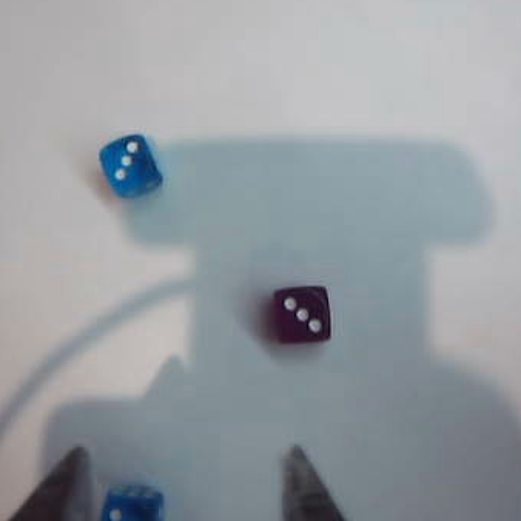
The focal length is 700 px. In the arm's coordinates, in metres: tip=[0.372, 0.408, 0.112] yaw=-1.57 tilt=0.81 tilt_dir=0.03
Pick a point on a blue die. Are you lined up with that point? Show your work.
Blue die: pixel (130, 517)
Where the gripper would land if it went straight down: (225, 412)
Gap right in the picture ≈ -0.017 m
Gap up in the picture ≈ -0.020 m
Picture right, in the arm's axes = (cos(yaw), sin(yaw)) = (cos(-1.57), sin(-1.57)) = (0.001, -1.000)
Picture up, in the arm's axes = (-sin(yaw), cos(yaw)) = (1.000, 0.001)
Move = gap right · picture right + gap up · picture up = -0.017 · (0.001, -1.000) + (-0.020) · (1.000, 0.001) = (-0.020, 0.017) m
New position = tip + move = (0.372, 0.408) + (-0.020, 0.017) = (0.352, 0.425) m
Distance to move = √((-0.020)² + 0.017²) = 0.026 m
Lined up (within 0.02 m)? 0.026 ≥ 0.02, so no
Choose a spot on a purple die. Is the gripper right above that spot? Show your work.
Purple die: pixel (302, 316)
Where the gripper would land if it went straight down: (225, 412)
Gap right in the picture ≈ 0.017 m
Gap up in the picture ≈ 0.021 m
Picture right, in the arm's axes = (cos(yaw), sin(yaw)) = (cos(-1.57), sin(-1.57)) = (0.001, -1.000)
Picture up, in the arm's axes = (-sin(yaw), cos(yaw)) = (1.000, 0.001)
Move = gap right · picture right + gap up · picture up = 0.017 · (0.001, -1.000) + 0.021 · (1.000, 0.001) = (0.021, -0.017) m
New position = tip + move = (0.372, 0.408) + (0.021, -0.017) = (0.393, 0.391) m
Distance to move = √(0.021² + (-0.017)²) = 0.027 m
Lined up (within 0.02 m)? 0.027 ≥ 0.02, so no
